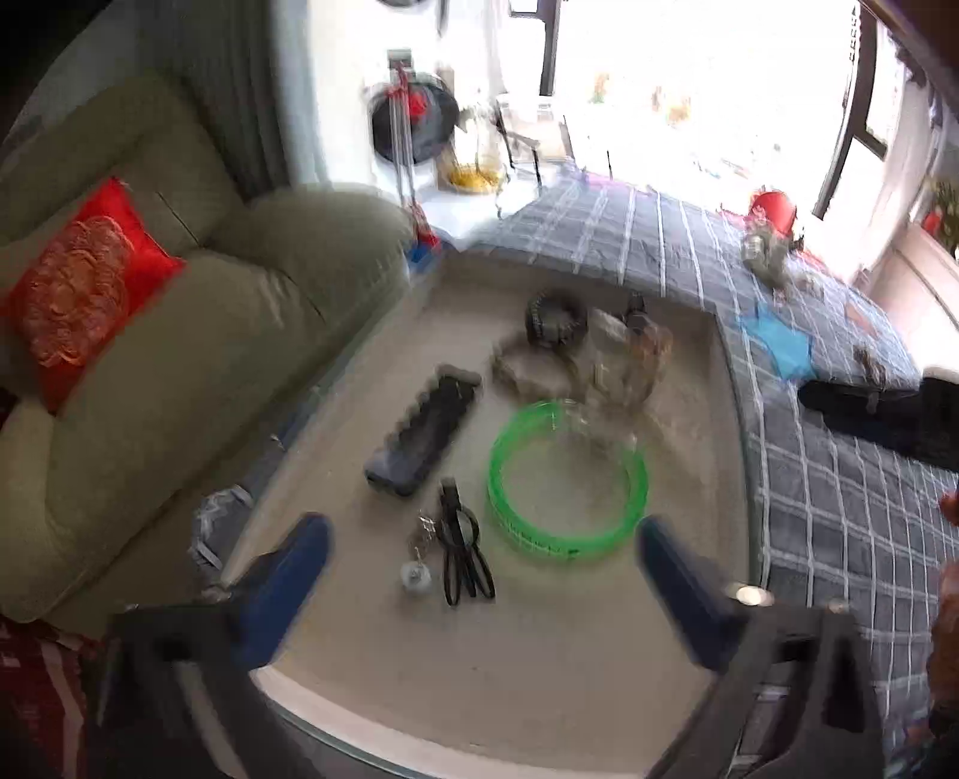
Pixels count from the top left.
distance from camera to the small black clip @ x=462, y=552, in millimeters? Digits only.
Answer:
145
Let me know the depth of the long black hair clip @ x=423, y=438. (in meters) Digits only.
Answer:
0.178
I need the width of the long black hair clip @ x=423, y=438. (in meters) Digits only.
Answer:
0.029
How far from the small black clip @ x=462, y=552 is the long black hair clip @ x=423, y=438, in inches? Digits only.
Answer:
2.3
